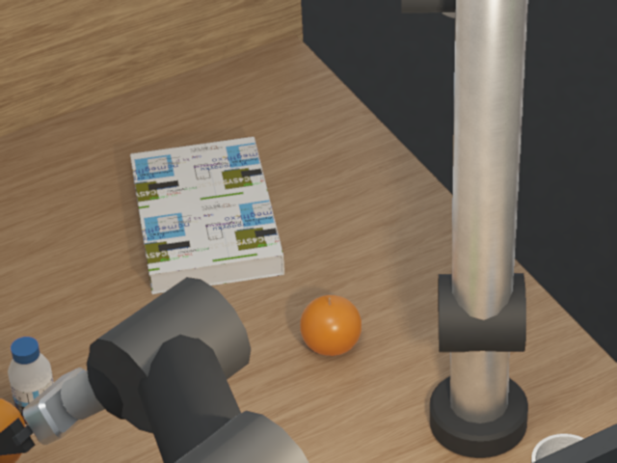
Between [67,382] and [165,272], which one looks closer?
[67,382]

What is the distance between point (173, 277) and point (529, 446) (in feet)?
1.589

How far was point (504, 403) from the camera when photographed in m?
1.953

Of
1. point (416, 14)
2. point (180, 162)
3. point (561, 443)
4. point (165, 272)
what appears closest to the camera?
point (561, 443)

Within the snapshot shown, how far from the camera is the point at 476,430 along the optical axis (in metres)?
1.943

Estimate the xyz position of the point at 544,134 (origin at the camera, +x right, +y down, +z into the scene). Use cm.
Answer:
(48.1, -19.8, 369.7)

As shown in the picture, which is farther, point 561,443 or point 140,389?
point 561,443

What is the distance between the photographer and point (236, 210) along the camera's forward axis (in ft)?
7.357

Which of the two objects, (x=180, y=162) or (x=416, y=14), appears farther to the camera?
(x=416, y=14)

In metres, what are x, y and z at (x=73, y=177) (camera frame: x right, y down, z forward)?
(-0.305, -0.071, 2.358)

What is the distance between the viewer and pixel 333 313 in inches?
80.71

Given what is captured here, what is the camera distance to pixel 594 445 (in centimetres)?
134.6

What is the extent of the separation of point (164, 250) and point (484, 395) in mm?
474

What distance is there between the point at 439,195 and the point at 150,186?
14.36 inches

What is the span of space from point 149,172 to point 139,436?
0.427 meters

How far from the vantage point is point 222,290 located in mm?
2180

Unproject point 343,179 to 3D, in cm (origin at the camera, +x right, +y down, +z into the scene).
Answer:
(4.5, -6.6, 232.9)

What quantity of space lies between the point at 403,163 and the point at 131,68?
40.7 cm

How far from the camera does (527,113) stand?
375.3 centimetres

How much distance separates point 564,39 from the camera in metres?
3.948

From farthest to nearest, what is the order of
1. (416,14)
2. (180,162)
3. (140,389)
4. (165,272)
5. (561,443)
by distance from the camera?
1. (416,14)
2. (180,162)
3. (165,272)
4. (561,443)
5. (140,389)

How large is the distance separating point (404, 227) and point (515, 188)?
52.4cm

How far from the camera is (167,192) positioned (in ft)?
7.464
